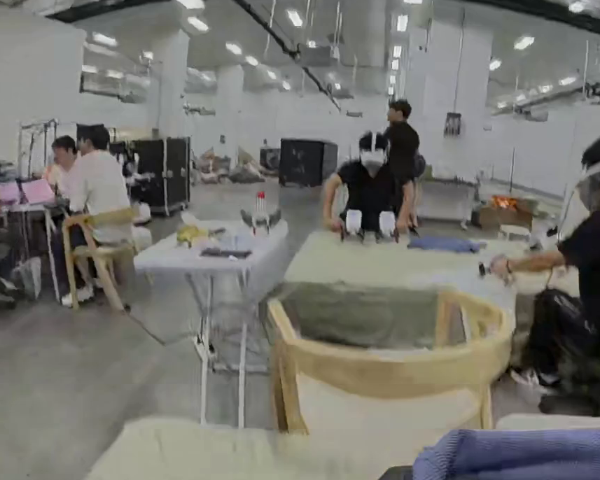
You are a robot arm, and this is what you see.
From where the picture was taken, the surface at (x=531, y=47) is about 6.6 m away.
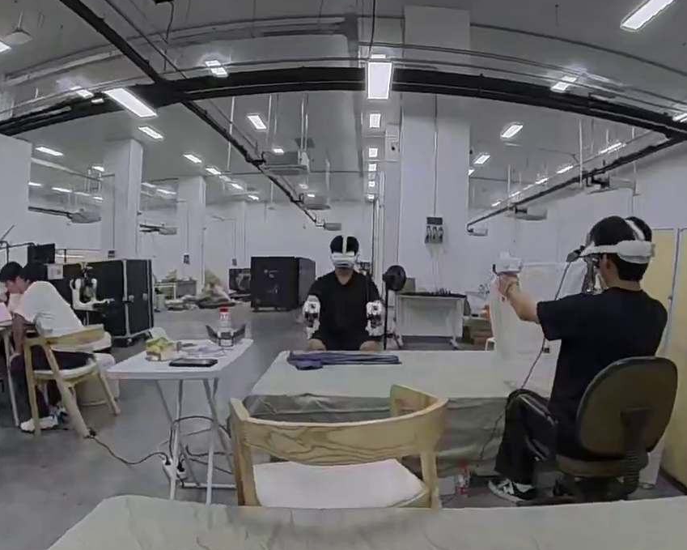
From where the picture was taken, the surface at (x=8, y=525) is about 1.5 m away.
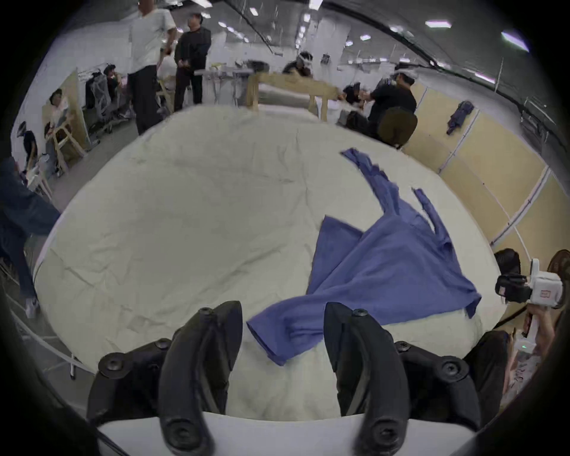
From where the picture was taken, the surface at (x=311, y=312) is about 0.2 m away.
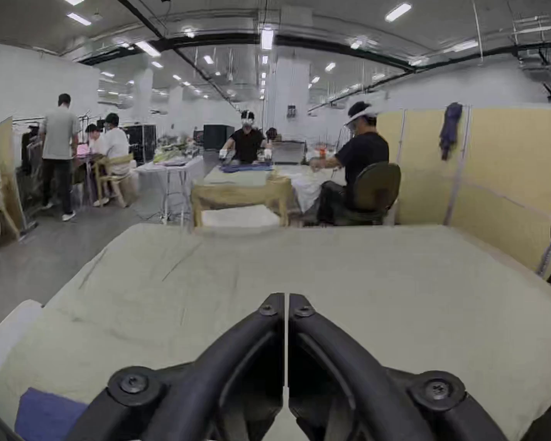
From where the picture was taken, the surface at (x=198, y=225) is about 1.1 m away.
